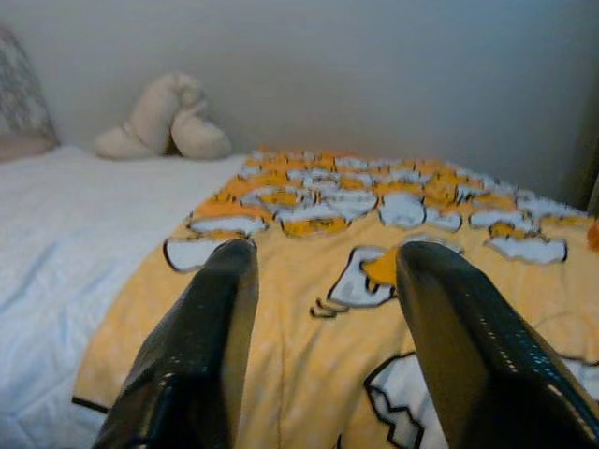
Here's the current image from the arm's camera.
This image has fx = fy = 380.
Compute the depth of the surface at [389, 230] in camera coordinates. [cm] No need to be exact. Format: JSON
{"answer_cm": 68}
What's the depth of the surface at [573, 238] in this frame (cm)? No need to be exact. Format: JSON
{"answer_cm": 66}
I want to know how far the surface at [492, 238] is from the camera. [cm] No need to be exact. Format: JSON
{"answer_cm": 65}
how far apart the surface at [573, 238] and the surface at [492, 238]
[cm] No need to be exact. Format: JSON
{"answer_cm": 14}
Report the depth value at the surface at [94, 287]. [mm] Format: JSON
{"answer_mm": 493}
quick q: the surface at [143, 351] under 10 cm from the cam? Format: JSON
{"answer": true}
